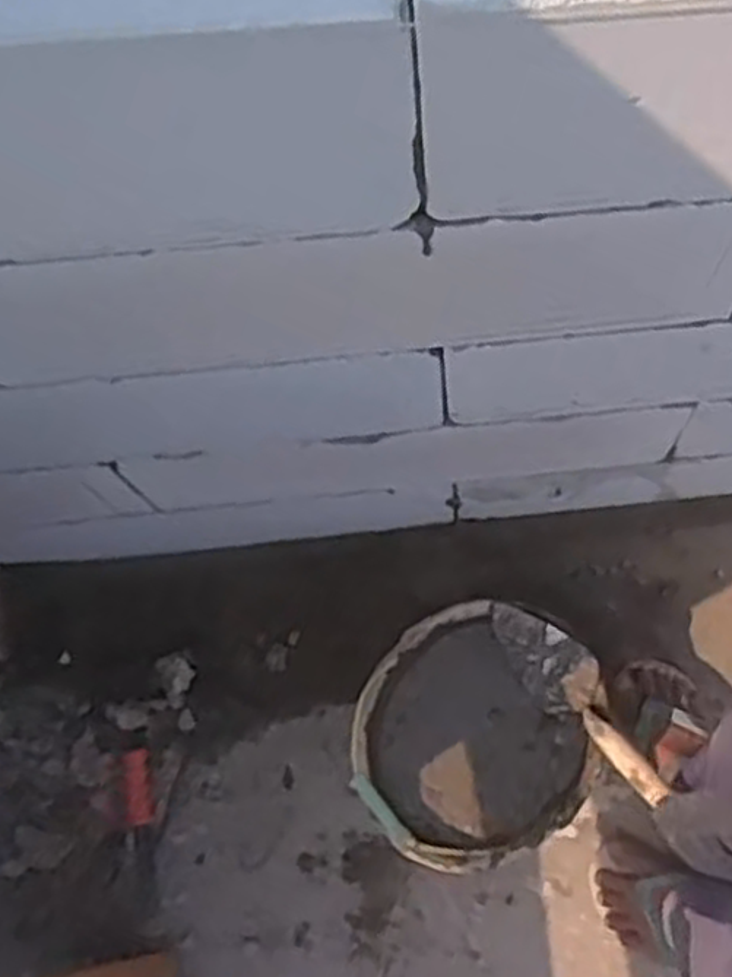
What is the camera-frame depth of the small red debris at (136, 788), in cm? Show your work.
Opposite edges: (135, 748), (142, 828)
Actual size across the view ≈ 9.7 cm
Size in the image = √((142 − 135)² + (828 − 748)²) = 80 px
Focal length ≈ 1040 px
Depth = focal length × actual size ÷ size in the image = 1040 × 9.7 ÷ 80 = 126.1 cm
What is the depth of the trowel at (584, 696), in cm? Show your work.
Opposite edges: (491, 610), (669, 788)
Actual size across the view ≈ 28.7 cm
Size in the image = √((669 − 491)² + (788 − 610)²) = 252 px
Depth = focal length × actual size ÷ size in the image = 1040 × 28.7 ÷ 252 = 118.4 cm
